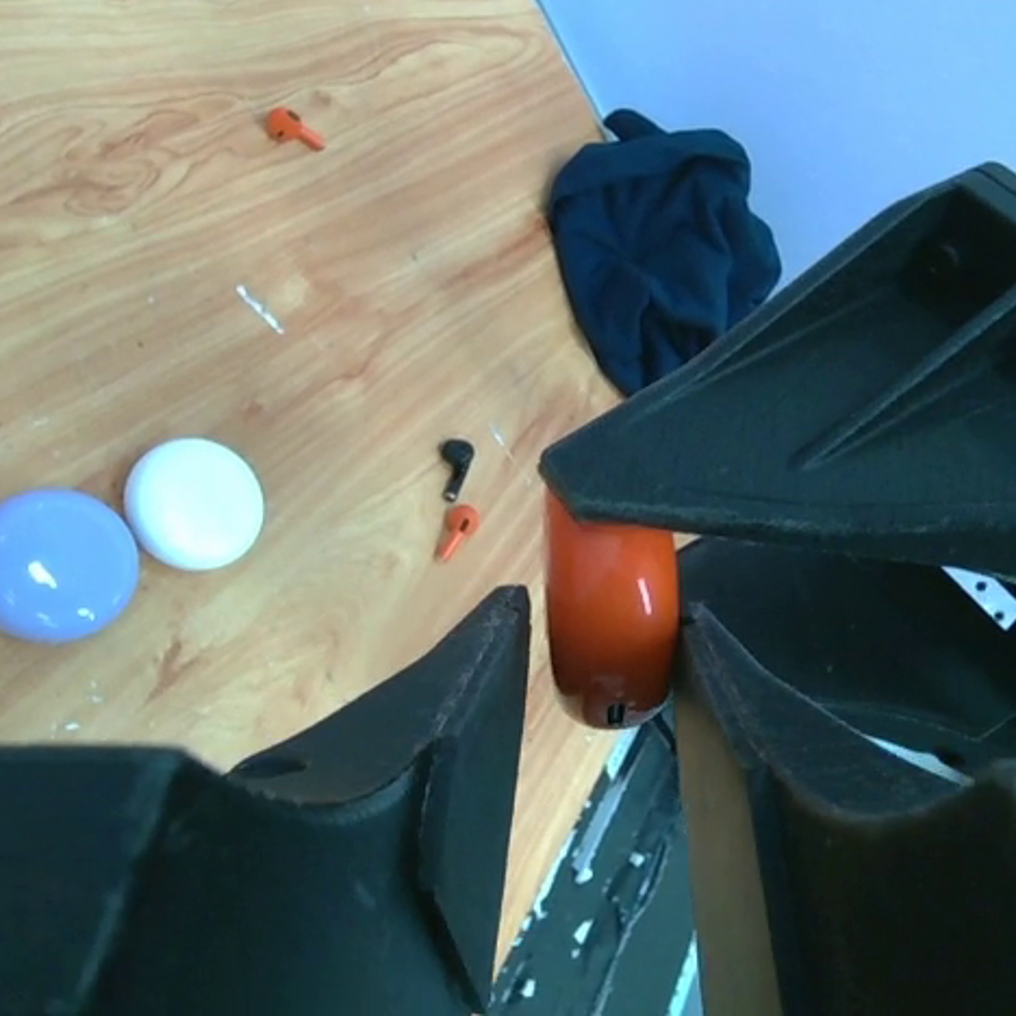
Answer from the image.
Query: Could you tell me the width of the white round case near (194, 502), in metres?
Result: The white round case near (194, 502): about 0.049 metres.
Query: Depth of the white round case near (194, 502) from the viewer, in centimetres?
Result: The depth is 30.5 centimetres.
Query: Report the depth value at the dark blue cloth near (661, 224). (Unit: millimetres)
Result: Estimated at 571 millimetres.
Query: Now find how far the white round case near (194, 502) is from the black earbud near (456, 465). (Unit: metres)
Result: About 0.149 metres, straight-line.
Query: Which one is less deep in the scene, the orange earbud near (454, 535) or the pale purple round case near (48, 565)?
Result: The pale purple round case is nearer the lens.
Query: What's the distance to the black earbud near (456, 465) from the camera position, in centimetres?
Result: Roughly 43.3 centimetres.
